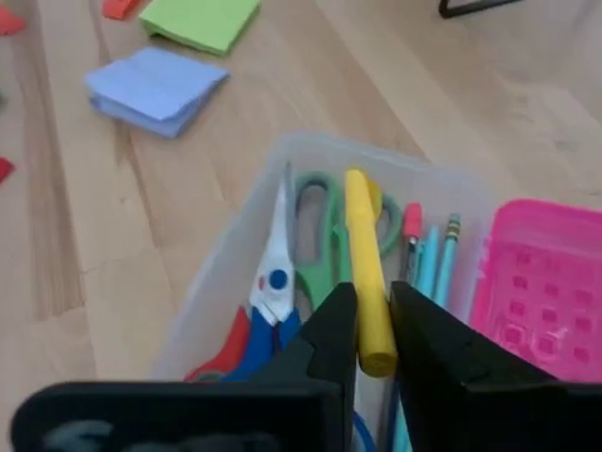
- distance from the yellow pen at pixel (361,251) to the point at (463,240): 13.6 cm.
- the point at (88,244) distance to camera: 25.9 cm.
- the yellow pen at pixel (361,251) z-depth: 11.8 cm.
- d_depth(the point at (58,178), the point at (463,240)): 5.4 cm.
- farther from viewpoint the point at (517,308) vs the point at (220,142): The point at (220,142).
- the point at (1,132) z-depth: 30.5 cm.
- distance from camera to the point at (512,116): 30.6 cm.
